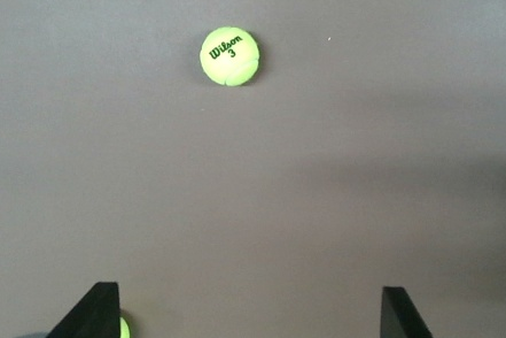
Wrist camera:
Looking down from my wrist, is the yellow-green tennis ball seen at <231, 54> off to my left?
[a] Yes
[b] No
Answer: [a] Yes
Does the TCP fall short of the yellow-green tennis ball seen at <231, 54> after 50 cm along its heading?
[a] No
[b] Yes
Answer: [a] No
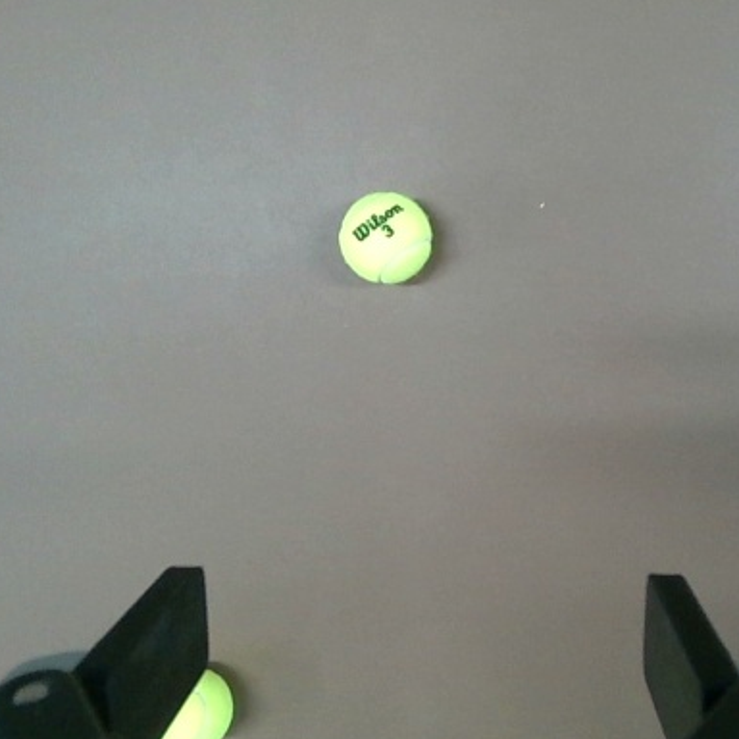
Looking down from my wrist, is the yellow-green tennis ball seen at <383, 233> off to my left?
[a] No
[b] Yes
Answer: [b] Yes
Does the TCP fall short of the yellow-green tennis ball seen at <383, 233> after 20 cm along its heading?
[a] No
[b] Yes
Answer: [b] Yes
